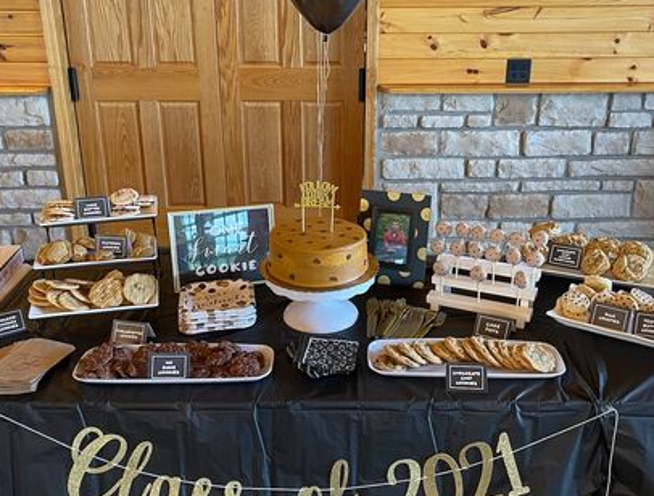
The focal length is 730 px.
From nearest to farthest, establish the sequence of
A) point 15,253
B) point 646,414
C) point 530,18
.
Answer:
1. point 646,414
2. point 15,253
3. point 530,18

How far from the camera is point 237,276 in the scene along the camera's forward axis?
6.21 feet

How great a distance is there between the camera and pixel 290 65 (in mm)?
3272

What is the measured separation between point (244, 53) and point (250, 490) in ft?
7.40

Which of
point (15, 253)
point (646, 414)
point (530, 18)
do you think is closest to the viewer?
point (646, 414)

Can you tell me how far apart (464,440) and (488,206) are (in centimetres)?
199

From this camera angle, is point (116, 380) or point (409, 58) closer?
point (116, 380)

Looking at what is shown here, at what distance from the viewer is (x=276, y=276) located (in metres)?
1.61

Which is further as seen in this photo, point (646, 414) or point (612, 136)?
point (612, 136)

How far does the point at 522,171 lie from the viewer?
3.25 meters

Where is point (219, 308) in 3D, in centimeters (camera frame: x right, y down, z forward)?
(-25, 14, 169)

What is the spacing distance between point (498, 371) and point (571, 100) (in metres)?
2.00

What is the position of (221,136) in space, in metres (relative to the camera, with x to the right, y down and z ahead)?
(-0.49, -0.52, 3.38)

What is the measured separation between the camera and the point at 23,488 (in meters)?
1.47

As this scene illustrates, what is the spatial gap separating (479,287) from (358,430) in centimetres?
50

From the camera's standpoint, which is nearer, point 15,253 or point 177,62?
point 15,253

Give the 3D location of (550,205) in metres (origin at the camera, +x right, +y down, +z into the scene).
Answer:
(1.02, -0.20, 3.30)

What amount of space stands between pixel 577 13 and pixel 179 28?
5.70 ft

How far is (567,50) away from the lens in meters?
3.13

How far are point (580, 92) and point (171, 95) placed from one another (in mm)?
1824

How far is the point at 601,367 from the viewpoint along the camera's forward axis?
1522 mm

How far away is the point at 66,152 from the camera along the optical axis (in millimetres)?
3287

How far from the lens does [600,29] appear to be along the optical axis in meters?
3.11
